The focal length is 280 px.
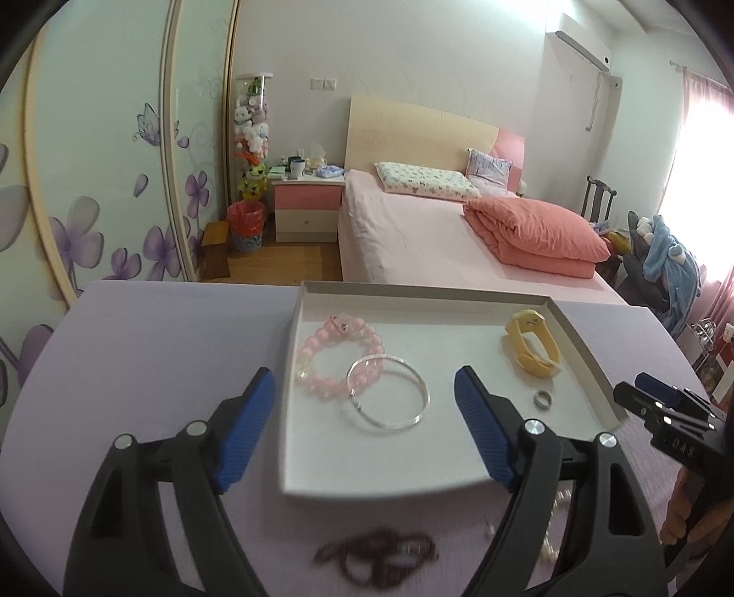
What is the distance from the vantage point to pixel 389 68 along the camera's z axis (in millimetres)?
1484

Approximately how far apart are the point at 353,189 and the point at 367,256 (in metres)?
0.728

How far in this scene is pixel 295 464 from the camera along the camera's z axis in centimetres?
17.0

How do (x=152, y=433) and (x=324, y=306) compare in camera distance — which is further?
(x=324, y=306)

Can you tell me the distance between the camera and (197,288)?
0.306 meters

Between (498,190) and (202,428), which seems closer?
(202,428)

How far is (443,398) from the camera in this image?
23.3 centimetres

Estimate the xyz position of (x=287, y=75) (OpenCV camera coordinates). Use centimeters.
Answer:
(-54.0, -154.2, 142.7)

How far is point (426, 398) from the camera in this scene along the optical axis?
0.752 ft

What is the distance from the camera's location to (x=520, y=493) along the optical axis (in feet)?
0.156

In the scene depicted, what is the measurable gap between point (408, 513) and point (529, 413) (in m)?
0.152

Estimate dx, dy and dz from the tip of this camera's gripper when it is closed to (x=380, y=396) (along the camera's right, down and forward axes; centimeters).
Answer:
(1.2, 4.6, 9.7)

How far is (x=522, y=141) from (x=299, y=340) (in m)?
2.538

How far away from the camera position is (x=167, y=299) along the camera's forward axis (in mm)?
282

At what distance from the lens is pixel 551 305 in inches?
12.82

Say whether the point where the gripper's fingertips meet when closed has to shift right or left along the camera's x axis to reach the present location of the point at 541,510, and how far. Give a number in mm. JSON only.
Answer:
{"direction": "right", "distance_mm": 40}

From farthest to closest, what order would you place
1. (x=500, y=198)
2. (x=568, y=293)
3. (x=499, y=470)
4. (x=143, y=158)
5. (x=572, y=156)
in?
(x=572, y=156) → (x=500, y=198) → (x=568, y=293) → (x=143, y=158) → (x=499, y=470)

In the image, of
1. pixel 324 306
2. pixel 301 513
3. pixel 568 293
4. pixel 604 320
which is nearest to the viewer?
pixel 301 513

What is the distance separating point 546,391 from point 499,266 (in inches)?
38.60

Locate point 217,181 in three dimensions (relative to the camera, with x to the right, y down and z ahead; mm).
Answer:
(-1021, -815, 1618)

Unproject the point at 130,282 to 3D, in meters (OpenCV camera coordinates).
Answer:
(-0.332, -0.025, 0.294)

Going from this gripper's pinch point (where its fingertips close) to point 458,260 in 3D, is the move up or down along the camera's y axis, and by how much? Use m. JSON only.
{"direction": "up", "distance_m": 0.195}

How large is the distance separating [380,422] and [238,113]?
6.298ft

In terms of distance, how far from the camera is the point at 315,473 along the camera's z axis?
16.8cm

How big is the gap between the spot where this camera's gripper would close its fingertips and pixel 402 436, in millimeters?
104

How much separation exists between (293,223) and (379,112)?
0.994 metres

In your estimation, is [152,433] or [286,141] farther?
[286,141]
